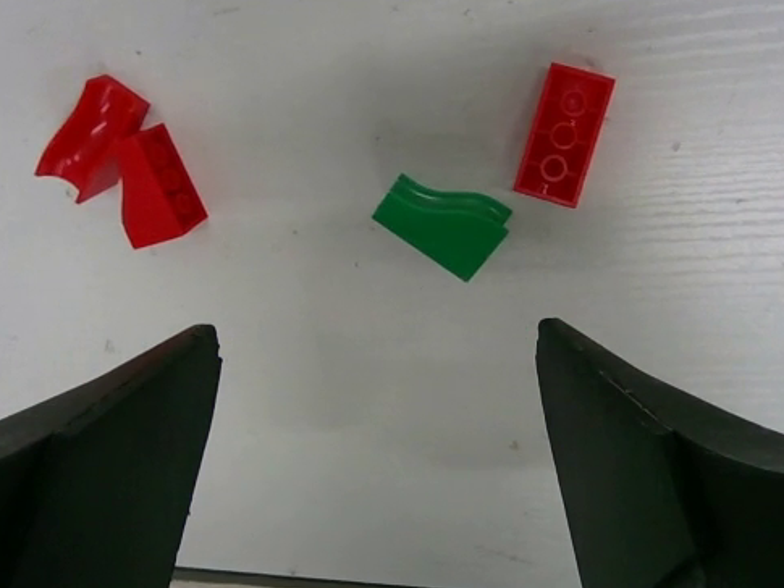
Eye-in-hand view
Prompt: Sweeping the red lego at (577, 94) away from the green lego at (458, 230) means moving it which way in the image, left or right? Answer in JSON.
Response: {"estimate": "right"}

Prompt: Looking from the bottom of the picture upward, is the green lego at (458, 230) seen earlier than the red lego at (577, 94)? Answer in JSON.
Response: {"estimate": "yes"}

Prompt: If a robot misplaced the red lego at (577, 94) onto the green lego at (458, 230)'s location, which direction in the image fixes it, left or right? Answer in JSON.
Response: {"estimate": "right"}

